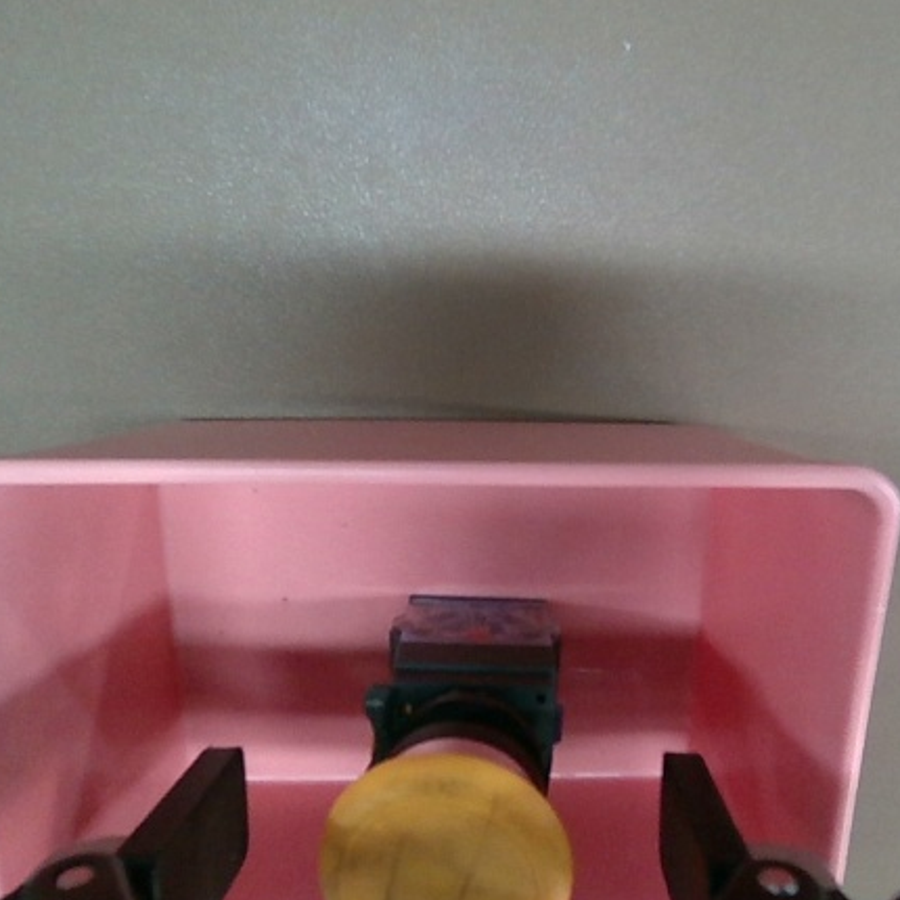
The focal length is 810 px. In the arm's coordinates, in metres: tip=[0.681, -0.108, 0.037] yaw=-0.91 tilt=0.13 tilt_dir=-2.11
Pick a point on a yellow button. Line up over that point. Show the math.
Yellow button: at (446, 871)
Where the gripper would land: (460, 781)
Offset right in the image ≈ -0.001 m
Offset up in the image ≈ 0.013 m (measured in the arm's xy plane; from this camera angle, the point appears below the landing spot)
Image right, in the arm's axes = (cos(yaw), sin(yaw)) = (cos(-0.91), sin(-0.91)) = (0.614, -0.790)
Image up, in the arm's axes = (-sin(yaw), cos(yaw)) = (0.790, 0.614)
Move = offset right × image right + offset up × image up = -0.001 × (0.614, -0.790) + 0.013 × (0.790, 0.614) = (0.010, 0.009) m
Target = tip + move = (0.681, -0.108) + (0.010, 0.009) = (0.691, -0.099) m
Length of the move = √(0.010² + 0.009²) = 0.013 m
Lined up to begin with (within 0.02 m)? 0.013 < 0.02, so yes
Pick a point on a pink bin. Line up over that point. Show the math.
Pink bin: at (28, 608)
Where the gripper would land: (460, 781)
Offset right in the image ≈ -0.071 m
Offset up in the image ≈ 0.046 m
Image right, in the arm's axes = (cos(yaw), sin(yaw)) = (cos(-0.91), sin(-0.91)) = (0.614, -0.790)
Image up, in the arm's axes = (-sin(yaw), cos(yaw)) = (0.790, 0.614)
Move = offset right × image right + offset up × image up = -0.071 × (0.614, -0.790) + 0.046 × (0.790, 0.614) = (-0.007, 0.084) m
Target = tip + move = (0.681, -0.108) + (-0.007, 0.084) = (0.674, -0.024) m
Length of the move = √((-0.007)² + 0.084²) = 0.084 m
Lined up to begin with (within 0.02 m)? 0.084 ≥ 0.02, so no
